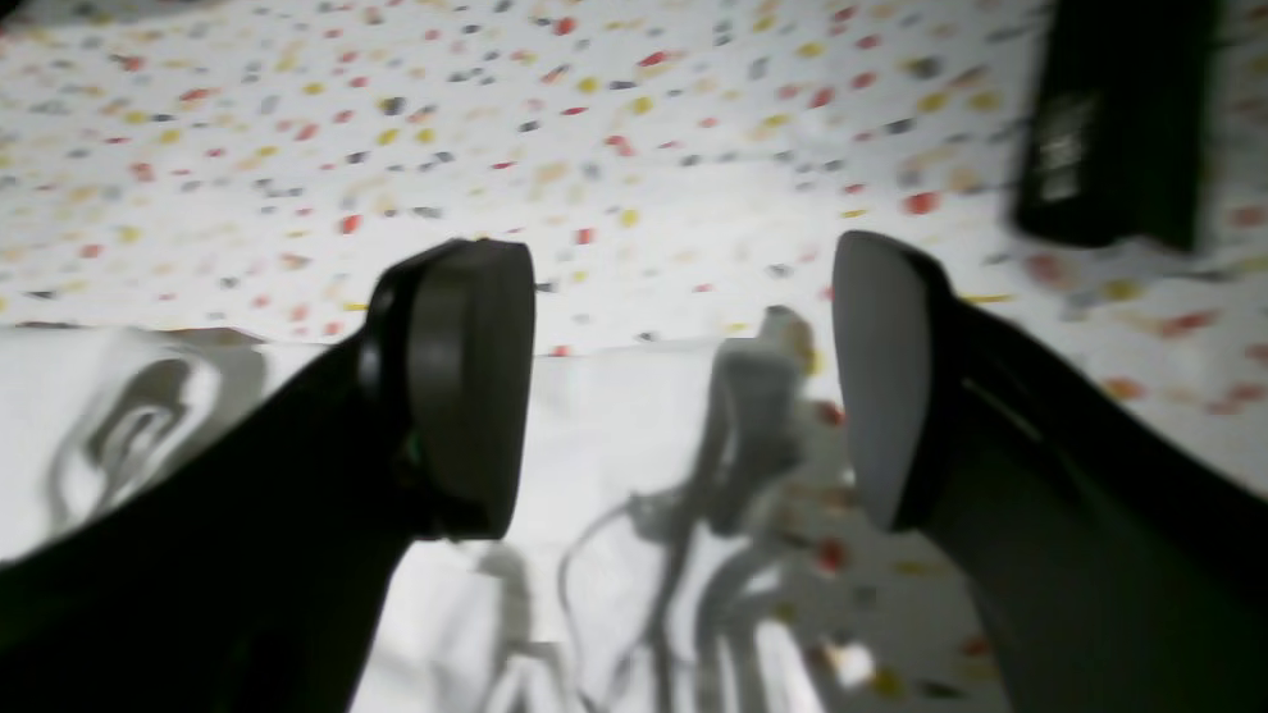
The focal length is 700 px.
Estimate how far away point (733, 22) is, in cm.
40.4
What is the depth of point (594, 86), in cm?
40.5
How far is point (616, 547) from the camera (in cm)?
31.0
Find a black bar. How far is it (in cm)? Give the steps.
Location: (1120, 46)
Edge pixels: (1049, 32), (1212, 50)
Size in the image = √((1212 - 1049)² + (50 - 32)²) = 164 px
Actual size ≈ 7.4 cm
Distance = focal length · actual size / size in the image = 700 · 7.4 / 164 = 31.6 cm
